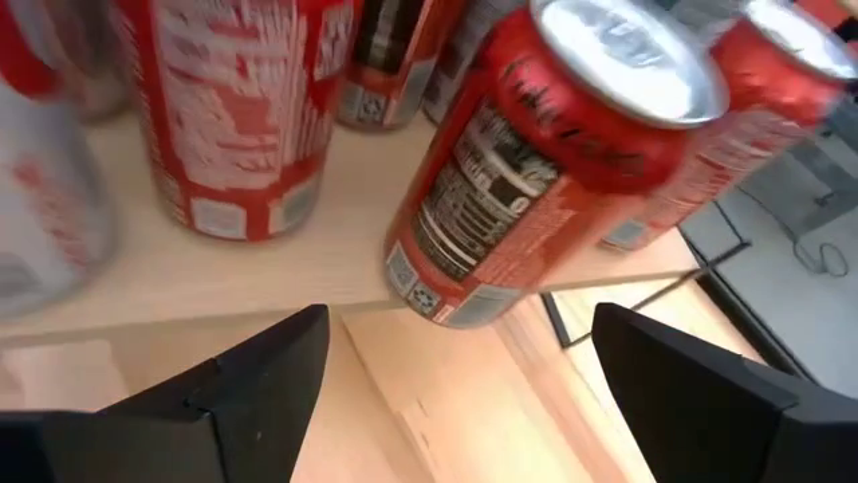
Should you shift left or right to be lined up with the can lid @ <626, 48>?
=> right
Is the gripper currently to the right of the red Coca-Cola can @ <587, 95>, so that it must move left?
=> No.
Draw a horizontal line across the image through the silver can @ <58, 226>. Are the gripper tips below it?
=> Yes.
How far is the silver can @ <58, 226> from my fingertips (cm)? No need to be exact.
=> 12
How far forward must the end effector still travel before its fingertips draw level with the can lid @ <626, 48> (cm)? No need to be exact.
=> 3
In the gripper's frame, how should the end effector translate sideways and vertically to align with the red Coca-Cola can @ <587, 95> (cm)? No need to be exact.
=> 3 to the right / 5 up
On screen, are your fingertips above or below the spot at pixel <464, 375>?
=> Above.
